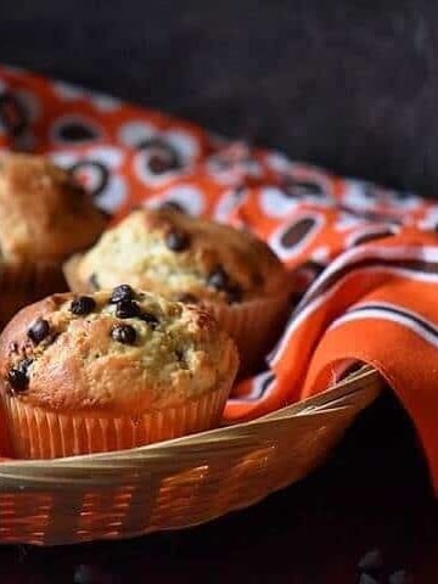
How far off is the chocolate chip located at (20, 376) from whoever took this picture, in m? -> 0.589 m.
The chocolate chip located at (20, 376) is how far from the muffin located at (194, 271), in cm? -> 9.5 cm.
